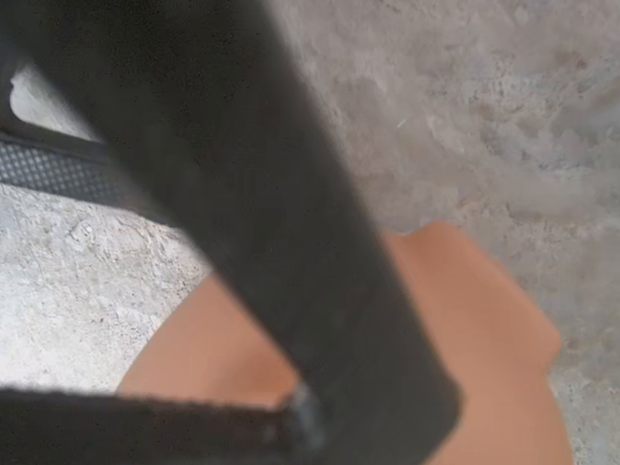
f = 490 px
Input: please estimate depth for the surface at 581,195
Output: 193 millimetres
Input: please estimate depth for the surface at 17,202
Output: 168 millimetres
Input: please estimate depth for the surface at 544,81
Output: 192 millimetres
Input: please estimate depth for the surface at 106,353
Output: 170 millimetres
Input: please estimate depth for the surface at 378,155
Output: 185 millimetres
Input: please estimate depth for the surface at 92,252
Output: 171 millimetres
